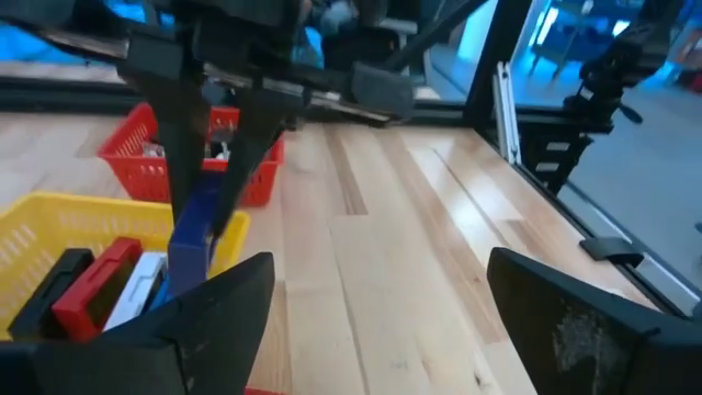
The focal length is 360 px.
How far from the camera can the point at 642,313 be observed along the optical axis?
6.6cm

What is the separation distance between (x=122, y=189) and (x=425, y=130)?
16.24 inches

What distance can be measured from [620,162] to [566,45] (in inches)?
61.77

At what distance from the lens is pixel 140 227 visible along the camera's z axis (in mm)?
248

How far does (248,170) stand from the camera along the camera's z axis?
0.573 feet

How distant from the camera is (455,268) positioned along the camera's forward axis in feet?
1.045

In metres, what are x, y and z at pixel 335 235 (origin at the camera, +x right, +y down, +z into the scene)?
(-0.017, 0.032, 0.333)

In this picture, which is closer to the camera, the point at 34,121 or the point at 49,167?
the point at 49,167

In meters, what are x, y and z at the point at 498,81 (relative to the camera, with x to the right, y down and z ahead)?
(0.213, -0.175, 0.519)

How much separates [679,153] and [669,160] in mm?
267

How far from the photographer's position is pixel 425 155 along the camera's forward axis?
19.20 inches

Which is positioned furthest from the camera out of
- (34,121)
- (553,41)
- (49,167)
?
(553,41)

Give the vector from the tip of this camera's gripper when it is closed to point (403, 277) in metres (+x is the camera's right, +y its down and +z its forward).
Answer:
(0.032, 0.045, 0.192)

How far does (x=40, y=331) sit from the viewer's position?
0.627 ft

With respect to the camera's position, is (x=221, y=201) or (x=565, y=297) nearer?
(x=565, y=297)

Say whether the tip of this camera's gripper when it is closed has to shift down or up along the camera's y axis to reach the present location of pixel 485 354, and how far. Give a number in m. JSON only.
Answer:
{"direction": "down", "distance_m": 0.090}

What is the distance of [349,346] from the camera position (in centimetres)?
24.4

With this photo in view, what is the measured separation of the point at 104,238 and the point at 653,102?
5.155 meters

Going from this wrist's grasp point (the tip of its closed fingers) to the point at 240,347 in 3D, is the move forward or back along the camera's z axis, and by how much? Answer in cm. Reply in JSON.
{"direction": "back", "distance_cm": 2.8}

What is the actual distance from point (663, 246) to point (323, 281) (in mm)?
2212

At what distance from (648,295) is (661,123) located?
4.115 meters

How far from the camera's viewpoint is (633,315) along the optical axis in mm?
65

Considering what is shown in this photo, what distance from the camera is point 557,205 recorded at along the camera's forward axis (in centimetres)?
42.7

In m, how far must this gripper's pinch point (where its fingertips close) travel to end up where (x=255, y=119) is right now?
0.099

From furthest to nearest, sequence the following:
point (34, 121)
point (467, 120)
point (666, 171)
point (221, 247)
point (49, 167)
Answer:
point (666, 171) > point (467, 120) > point (34, 121) > point (49, 167) > point (221, 247)

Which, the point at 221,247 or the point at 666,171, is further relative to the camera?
the point at 666,171

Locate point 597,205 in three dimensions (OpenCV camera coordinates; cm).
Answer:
(141.2, 2.7, 203.9)
